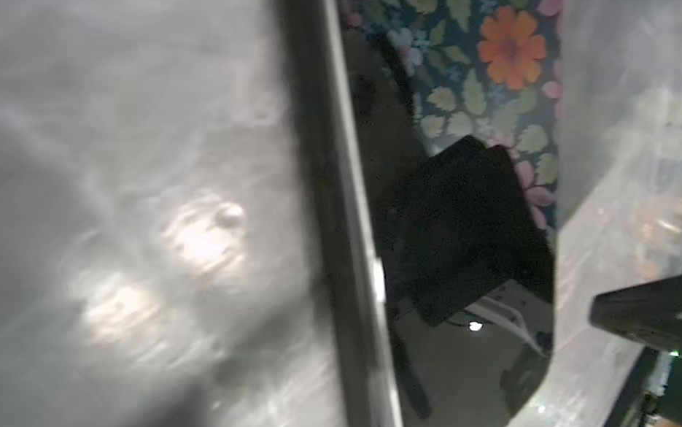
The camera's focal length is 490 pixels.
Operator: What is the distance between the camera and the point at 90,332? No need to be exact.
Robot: about 7 cm
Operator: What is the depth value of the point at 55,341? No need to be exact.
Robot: about 7 cm
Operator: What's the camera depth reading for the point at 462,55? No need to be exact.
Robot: about 10 cm
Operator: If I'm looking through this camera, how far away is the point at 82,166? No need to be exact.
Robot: about 7 cm
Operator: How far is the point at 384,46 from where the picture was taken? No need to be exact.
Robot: about 9 cm
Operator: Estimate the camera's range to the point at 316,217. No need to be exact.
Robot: about 10 cm
